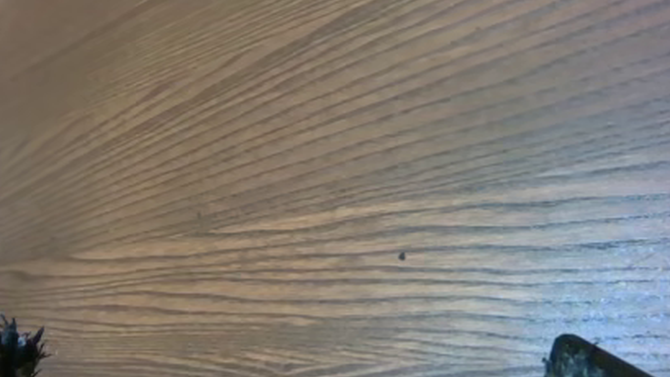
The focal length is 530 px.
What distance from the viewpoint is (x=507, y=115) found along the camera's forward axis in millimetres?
238

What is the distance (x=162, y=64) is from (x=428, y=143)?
23.2 cm

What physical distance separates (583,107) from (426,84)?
0.072 metres

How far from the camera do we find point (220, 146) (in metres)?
0.327

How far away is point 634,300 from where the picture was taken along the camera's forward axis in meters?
0.194

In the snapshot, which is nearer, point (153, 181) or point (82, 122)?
point (153, 181)

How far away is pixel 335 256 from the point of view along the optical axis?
260 mm

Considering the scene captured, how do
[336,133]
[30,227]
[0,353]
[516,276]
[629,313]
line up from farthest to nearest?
[30,227] > [336,133] > [516,276] > [629,313] > [0,353]

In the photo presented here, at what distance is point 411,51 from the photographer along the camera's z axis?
275mm

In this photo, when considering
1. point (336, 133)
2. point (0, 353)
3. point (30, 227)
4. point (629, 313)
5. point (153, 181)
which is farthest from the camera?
point (30, 227)

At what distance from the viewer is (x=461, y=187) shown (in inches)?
9.41

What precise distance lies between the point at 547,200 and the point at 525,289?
36 mm

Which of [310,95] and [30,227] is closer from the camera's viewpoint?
[310,95]

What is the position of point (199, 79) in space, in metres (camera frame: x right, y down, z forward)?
(-0.095, -0.076, 0.360)

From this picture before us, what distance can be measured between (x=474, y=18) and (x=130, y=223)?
0.247m

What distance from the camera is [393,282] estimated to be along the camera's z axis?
0.241 meters

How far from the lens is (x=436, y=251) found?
23.6 centimetres

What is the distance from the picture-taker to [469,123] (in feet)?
0.808

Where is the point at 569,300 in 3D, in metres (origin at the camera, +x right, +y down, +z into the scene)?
(0.085, 0.041, 0.204)

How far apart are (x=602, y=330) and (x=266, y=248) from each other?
158 mm

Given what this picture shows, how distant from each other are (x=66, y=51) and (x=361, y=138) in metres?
0.355

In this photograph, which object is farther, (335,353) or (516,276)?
(335,353)

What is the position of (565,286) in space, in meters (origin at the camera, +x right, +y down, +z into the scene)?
(0.085, 0.036, 0.206)
